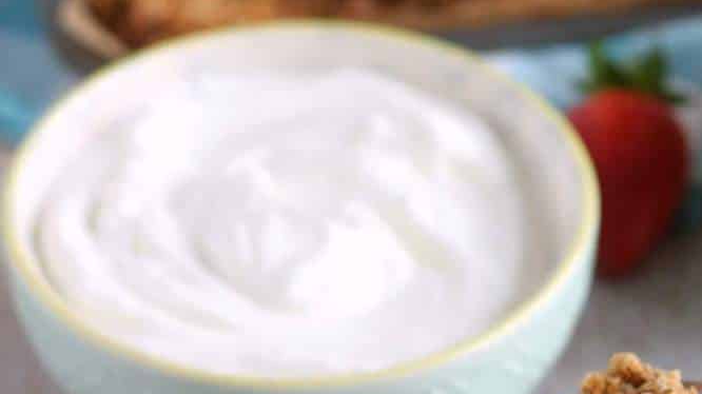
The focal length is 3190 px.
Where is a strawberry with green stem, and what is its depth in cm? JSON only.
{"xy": [632, 155], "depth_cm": 78.3}
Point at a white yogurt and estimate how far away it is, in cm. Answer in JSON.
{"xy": [292, 223], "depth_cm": 71.8}
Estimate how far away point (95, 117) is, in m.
0.76
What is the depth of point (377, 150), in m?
0.74
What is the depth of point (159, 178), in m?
0.74
